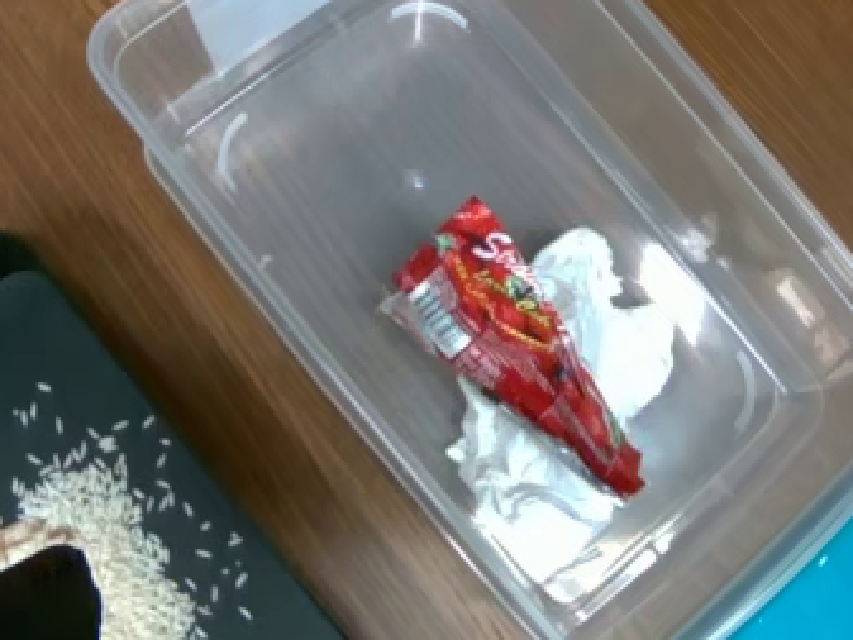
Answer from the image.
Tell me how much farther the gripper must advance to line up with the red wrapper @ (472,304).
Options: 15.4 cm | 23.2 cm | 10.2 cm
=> 23.2 cm
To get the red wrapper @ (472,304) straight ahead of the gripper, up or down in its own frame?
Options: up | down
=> down
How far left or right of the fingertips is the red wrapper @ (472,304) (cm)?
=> left by 0.9 cm
